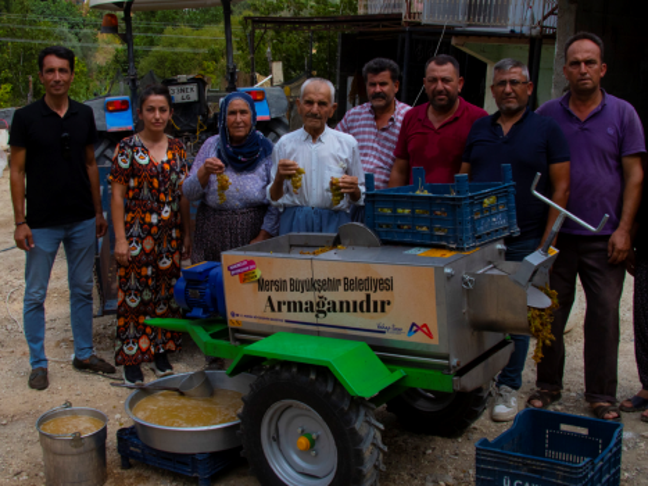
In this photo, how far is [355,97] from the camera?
15062 millimetres

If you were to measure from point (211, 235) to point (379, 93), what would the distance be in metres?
1.35

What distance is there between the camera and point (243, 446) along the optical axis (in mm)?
2988

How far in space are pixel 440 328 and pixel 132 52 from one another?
5324 millimetres

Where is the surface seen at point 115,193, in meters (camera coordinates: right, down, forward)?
(-1.27, -0.30, 4.08)

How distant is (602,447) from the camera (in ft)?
9.40

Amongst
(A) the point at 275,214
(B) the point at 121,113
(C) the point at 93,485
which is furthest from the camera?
(B) the point at 121,113

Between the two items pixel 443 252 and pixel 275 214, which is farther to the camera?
pixel 275 214

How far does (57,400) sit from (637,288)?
3.54 metres

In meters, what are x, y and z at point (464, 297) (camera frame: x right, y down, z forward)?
(0.57, 0.22, 2.72)

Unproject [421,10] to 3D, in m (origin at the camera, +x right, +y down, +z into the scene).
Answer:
(1.83, -4.37, 12.52)

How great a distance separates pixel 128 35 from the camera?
6605mm

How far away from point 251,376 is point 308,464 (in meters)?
0.73

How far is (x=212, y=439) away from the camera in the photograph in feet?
10.1

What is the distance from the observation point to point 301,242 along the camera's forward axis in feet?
11.5

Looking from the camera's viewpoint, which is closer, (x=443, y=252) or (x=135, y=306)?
(x=443, y=252)

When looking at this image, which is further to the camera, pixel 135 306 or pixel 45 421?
pixel 135 306

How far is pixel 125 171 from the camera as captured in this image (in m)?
4.06

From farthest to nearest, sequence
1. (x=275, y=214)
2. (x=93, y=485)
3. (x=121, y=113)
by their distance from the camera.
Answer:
(x=121, y=113)
(x=275, y=214)
(x=93, y=485)

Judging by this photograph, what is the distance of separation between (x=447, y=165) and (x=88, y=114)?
239cm

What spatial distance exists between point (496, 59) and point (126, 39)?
807 cm

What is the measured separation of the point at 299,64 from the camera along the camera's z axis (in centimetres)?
2042

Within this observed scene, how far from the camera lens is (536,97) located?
1224 centimetres
